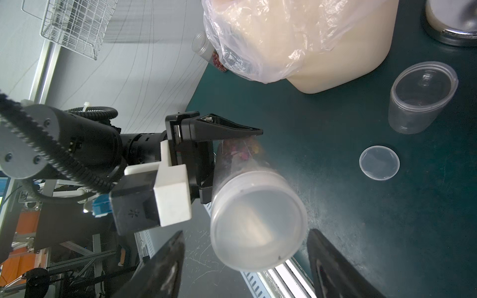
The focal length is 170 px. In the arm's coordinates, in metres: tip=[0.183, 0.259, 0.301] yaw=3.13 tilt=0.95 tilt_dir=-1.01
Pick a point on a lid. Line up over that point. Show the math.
Lid: pixel (378, 158)
Going straight down, the gripper lands at: (245, 240)
Error right in the picture ≈ 0.074 m
Error up in the picture ≈ 0.085 m
Picture right, in the arm's axes = (cos(yaw), sin(yaw)) = (cos(3.13), sin(3.13)) = (-1.000, 0.012)
Picture up, in the arm's axes = (-sin(yaw), cos(yaw)) = (-0.012, -1.000)
Move = error right × picture right + error up × picture up = 0.074 × (-1.000, 0.012) + 0.085 × (-0.012, -1.000) = (-0.075, -0.084) m
Goal = tip + move = (0.183, 0.259) + (-0.075, -0.084) = (0.108, 0.175) m
Length of the move = √((-0.075)² + (-0.084)²) = 0.113 m
Lined up to begin with (within 0.02 m)? 0.113 ≥ 0.02, so no
